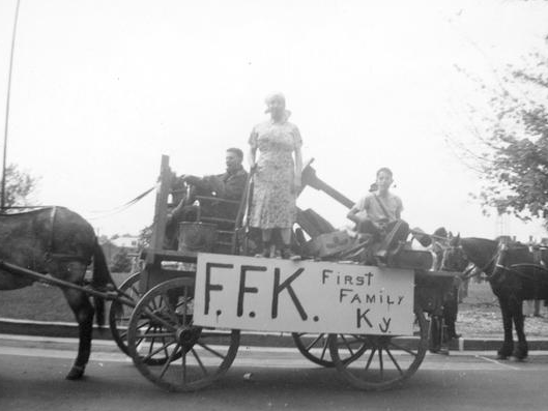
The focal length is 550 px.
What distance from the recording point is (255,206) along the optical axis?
5.88m

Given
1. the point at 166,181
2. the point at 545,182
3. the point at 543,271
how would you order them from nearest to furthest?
the point at 166,181, the point at 543,271, the point at 545,182

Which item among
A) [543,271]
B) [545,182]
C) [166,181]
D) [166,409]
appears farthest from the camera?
[545,182]

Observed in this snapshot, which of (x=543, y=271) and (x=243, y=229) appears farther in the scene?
(x=543, y=271)

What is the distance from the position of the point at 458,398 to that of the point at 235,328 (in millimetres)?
2329

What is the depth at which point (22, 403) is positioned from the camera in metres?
4.63

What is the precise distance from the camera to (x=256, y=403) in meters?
4.91

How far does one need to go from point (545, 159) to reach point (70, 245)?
30.3 ft

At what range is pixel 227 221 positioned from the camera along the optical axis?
5.85 metres

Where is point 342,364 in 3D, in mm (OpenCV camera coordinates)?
(677, 1578, 5456)

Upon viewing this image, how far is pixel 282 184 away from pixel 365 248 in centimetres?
111

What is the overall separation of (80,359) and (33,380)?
442 millimetres

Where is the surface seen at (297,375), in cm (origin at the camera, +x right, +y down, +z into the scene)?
(27, 193, 628)

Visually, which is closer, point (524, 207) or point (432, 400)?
point (432, 400)

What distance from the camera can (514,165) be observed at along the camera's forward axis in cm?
1121

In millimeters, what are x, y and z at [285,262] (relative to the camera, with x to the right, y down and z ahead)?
(110, 546, 5304)

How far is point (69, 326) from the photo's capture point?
330 inches

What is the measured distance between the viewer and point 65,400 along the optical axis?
4.76 metres

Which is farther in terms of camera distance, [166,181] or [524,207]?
[524,207]

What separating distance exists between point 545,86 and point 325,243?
8029 millimetres

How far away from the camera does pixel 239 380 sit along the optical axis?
19.1 feet

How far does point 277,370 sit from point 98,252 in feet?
8.18

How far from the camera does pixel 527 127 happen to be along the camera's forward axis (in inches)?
449
